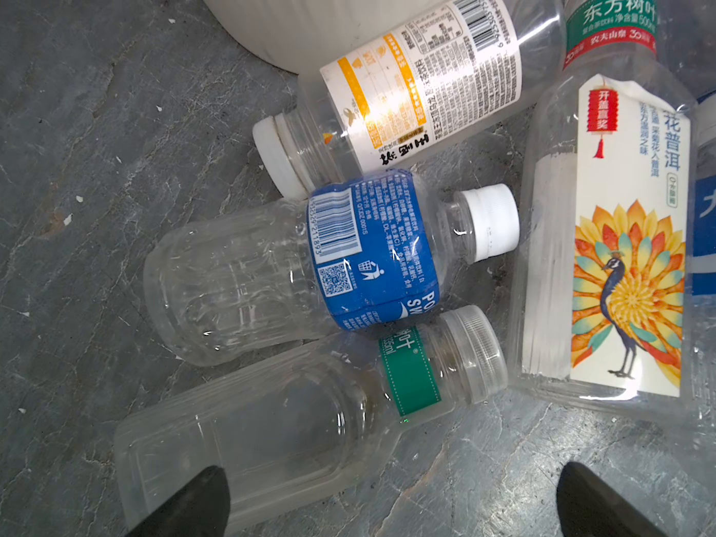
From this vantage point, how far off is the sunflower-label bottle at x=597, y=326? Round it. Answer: 12 centimetres.
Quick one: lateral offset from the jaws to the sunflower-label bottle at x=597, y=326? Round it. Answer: Right 7 centimetres.
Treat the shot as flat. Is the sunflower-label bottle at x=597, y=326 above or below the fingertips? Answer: Above.
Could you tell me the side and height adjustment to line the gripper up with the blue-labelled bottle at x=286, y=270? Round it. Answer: Left 4 centimetres; up 3 centimetres.
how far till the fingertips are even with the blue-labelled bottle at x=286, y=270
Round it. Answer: 7 centimetres.
